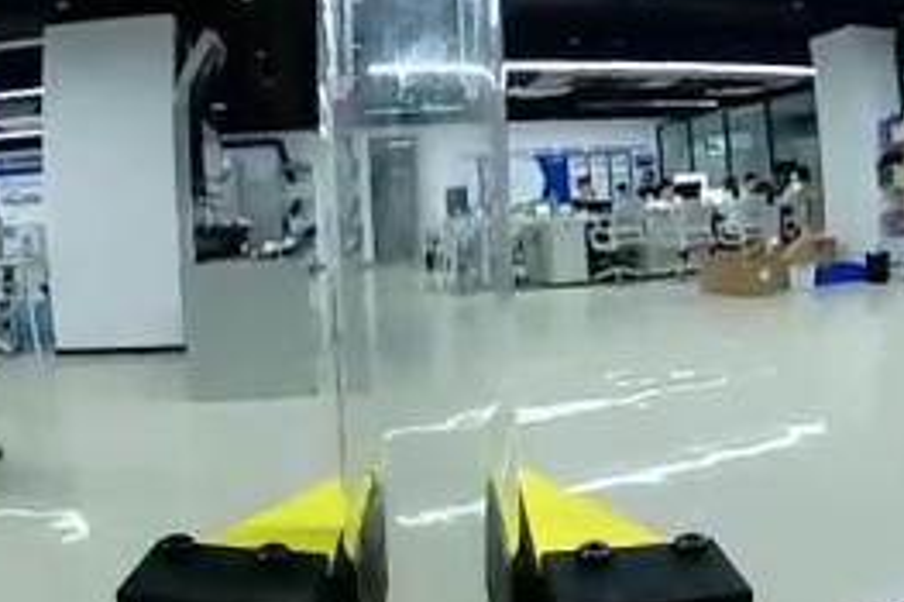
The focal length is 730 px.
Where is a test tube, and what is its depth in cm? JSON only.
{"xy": [414, 101], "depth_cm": 8.9}
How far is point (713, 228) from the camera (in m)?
6.079
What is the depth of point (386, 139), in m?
0.088
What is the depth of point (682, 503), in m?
2.104
